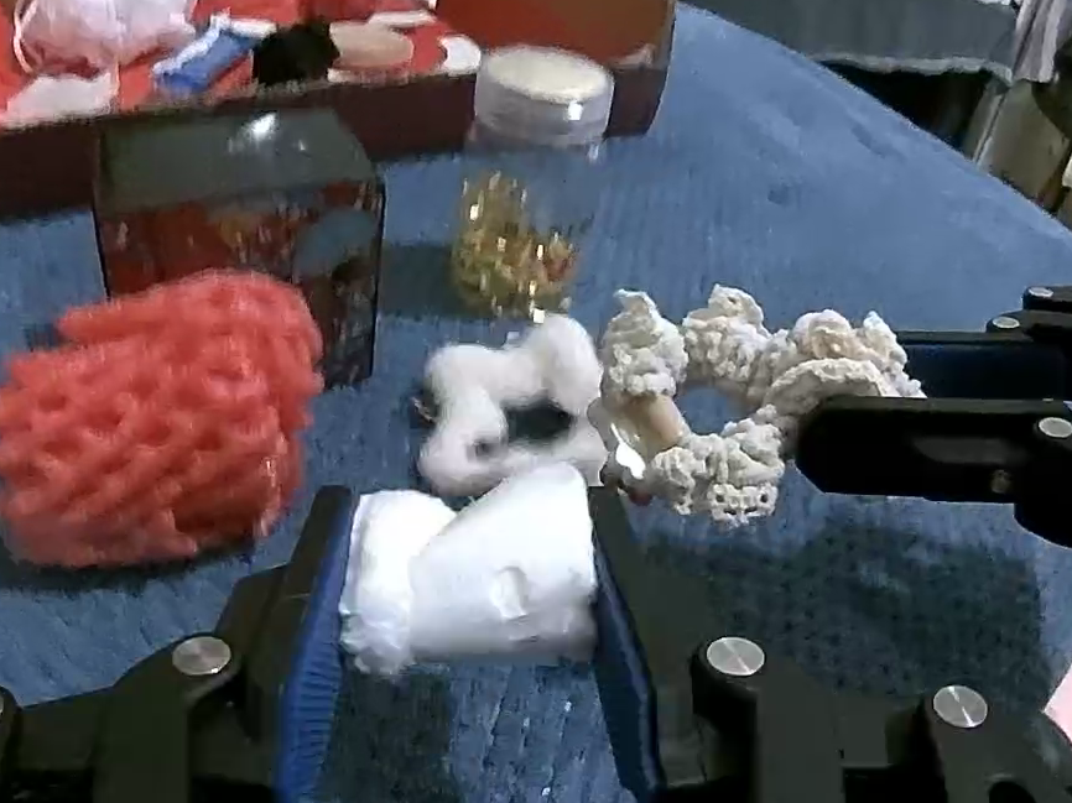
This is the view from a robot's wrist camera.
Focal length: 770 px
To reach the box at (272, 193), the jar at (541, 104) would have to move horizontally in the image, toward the left.
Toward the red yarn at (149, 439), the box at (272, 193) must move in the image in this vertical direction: down.
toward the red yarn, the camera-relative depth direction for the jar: closer
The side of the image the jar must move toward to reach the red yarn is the left.
